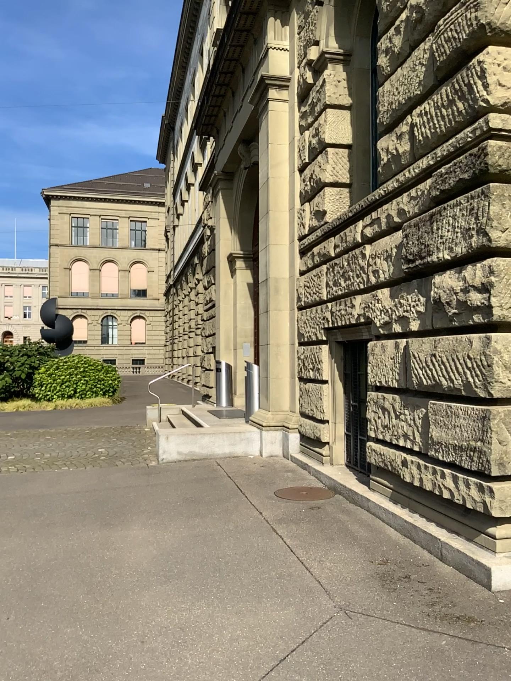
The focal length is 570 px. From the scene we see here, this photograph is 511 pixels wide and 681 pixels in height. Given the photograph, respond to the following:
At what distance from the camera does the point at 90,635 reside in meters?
3.05

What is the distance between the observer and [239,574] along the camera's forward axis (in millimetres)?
3840

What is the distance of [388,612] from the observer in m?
3.35

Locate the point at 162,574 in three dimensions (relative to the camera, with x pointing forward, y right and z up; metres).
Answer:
(3.81, -0.62, -1.62)

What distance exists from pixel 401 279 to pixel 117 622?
3450 mm

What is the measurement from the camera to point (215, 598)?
11.5 ft

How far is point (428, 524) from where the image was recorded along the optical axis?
4.44 metres

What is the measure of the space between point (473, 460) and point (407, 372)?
1075 millimetres

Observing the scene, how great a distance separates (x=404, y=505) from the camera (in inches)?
192

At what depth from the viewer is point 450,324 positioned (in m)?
4.30

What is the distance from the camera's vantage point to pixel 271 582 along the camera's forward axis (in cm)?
373

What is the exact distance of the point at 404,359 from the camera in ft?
16.1

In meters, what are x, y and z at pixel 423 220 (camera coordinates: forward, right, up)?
(4.68, 1.39, 0.92)

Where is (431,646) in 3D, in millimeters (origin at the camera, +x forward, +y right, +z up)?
(2975, 924, -1638)

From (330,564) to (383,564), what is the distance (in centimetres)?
37

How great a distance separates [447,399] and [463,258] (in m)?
1.05
